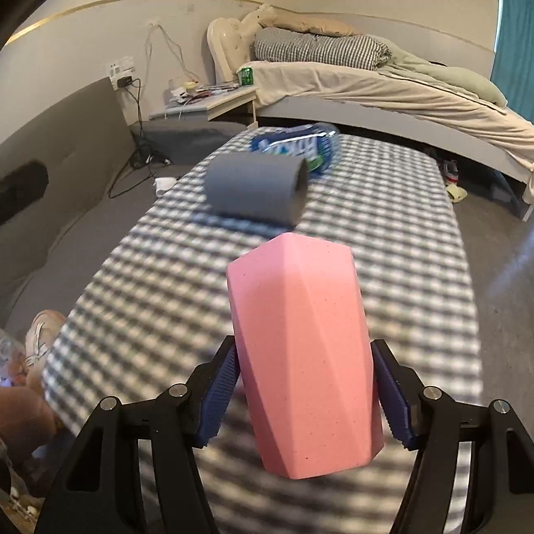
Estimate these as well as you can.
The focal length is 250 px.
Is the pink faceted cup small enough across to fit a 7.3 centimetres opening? yes
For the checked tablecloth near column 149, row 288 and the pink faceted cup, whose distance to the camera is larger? the checked tablecloth
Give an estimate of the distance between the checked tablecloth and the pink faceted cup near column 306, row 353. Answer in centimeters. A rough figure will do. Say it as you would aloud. nineteen centimetres
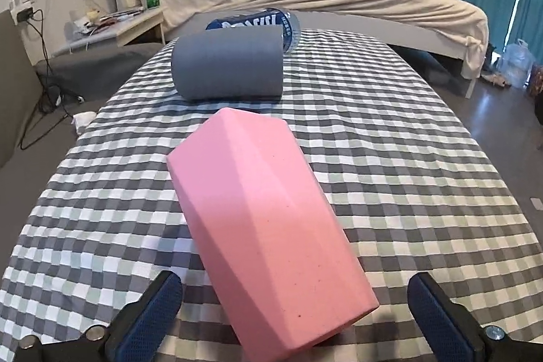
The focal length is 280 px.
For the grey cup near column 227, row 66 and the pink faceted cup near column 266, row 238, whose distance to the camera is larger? the grey cup
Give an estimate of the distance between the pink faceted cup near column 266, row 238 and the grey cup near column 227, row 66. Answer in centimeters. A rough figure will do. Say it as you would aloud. nineteen centimetres
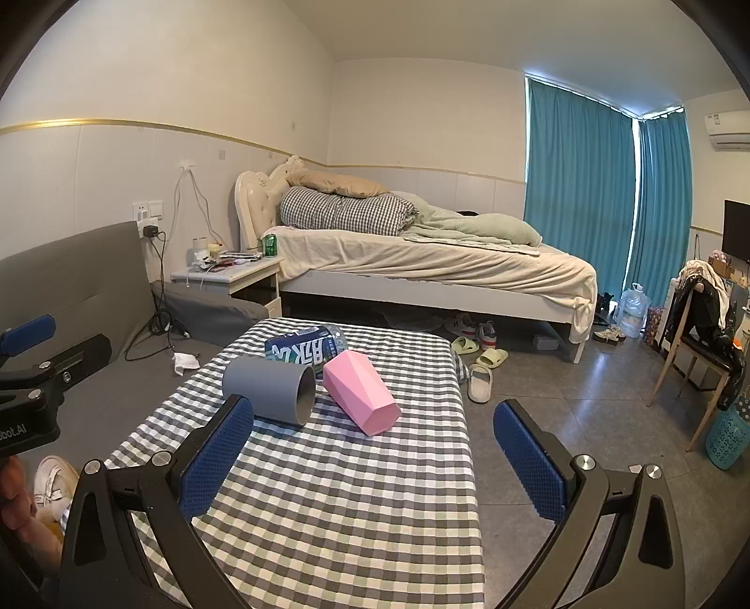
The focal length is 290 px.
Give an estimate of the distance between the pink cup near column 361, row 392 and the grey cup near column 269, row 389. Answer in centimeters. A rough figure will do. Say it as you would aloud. ten centimetres
